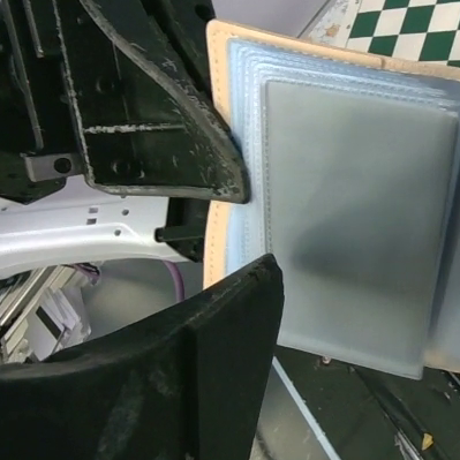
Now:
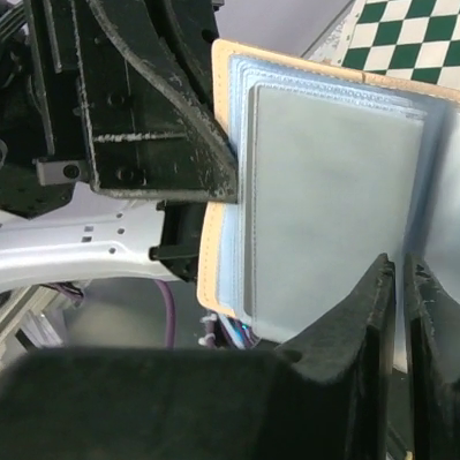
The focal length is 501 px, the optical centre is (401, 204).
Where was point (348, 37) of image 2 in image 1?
[357, 0]
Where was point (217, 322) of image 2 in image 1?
hidden
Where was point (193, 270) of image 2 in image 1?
[200, 251]
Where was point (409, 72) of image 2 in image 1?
[422, 36]
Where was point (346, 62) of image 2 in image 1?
[355, 29]
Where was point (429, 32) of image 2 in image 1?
out of view
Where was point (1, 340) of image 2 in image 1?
[24, 317]
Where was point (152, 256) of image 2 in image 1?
[158, 238]
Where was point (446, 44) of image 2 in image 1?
out of view
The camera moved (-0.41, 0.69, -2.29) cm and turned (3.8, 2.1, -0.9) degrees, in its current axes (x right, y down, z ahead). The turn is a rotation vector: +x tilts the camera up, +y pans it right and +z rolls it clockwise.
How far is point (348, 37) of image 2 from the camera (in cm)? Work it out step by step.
In image 1: (357, 0)
Lens distortion: small
With the camera's turn undone = (357, 0) rotated by (-3.8, -2.1, 0.9) degrees = (343, 36)
Shift in x = 343 - 348 = -5 px, too small to triangulate
Depth ≈ 65.7 cm
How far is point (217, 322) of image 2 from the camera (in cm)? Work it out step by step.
In image 1: hidden, so can't triangulate
Depth ≈ 56.3 cm
